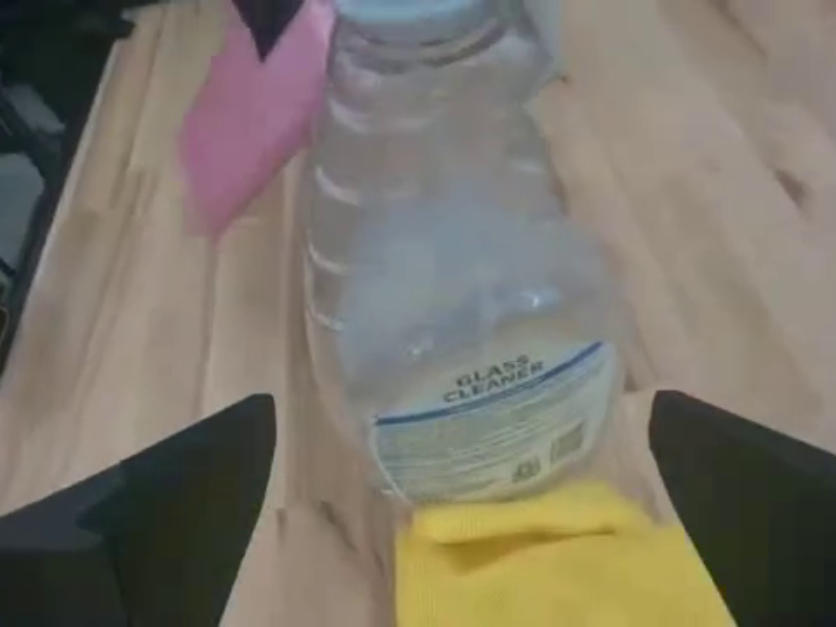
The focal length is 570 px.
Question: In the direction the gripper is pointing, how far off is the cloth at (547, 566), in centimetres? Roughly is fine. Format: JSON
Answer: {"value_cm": 8}

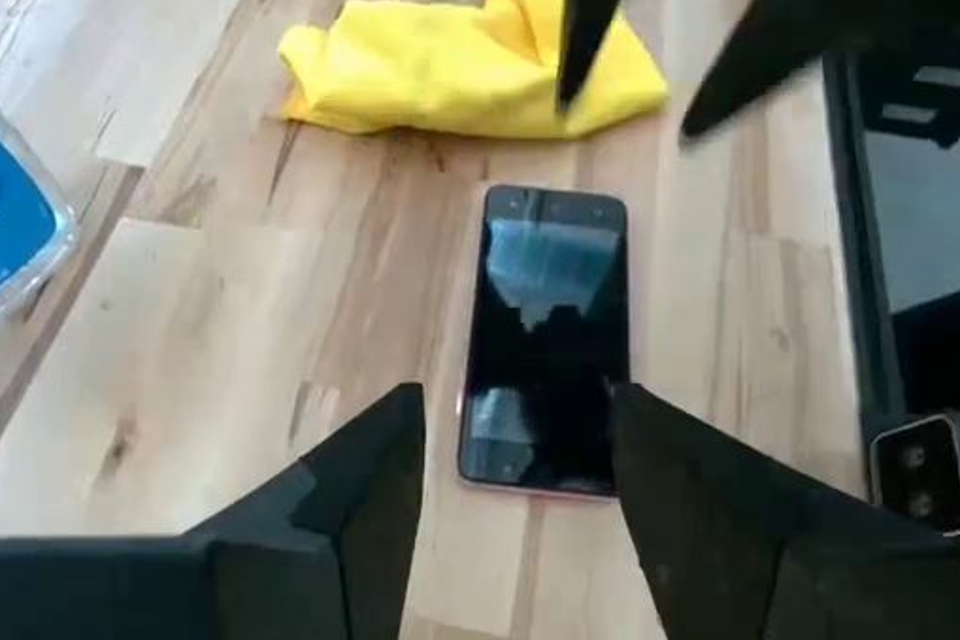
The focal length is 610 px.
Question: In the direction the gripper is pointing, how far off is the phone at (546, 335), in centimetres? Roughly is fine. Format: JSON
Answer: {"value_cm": 16}

